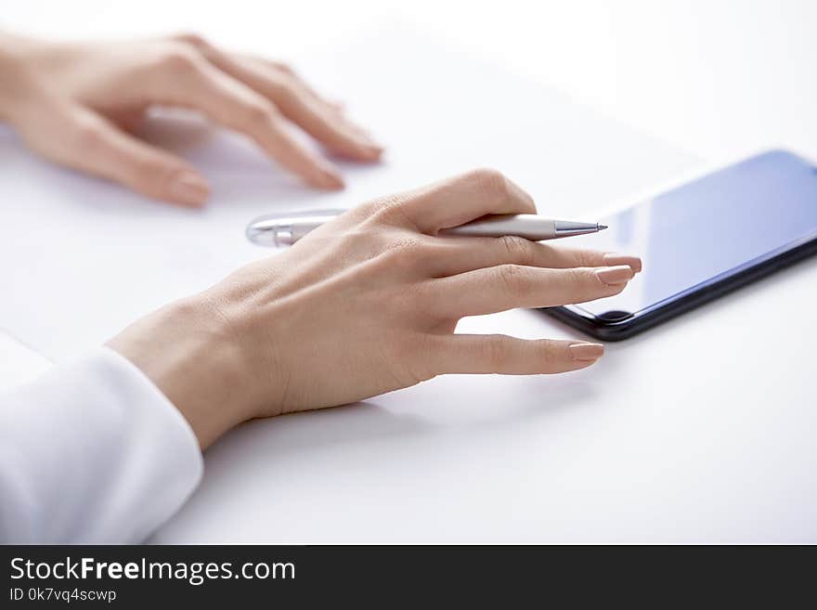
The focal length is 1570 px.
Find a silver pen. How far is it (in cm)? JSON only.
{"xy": [473, 229], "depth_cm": 59.9}
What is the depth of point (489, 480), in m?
0.533
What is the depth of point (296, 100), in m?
0.754
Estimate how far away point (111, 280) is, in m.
0.641
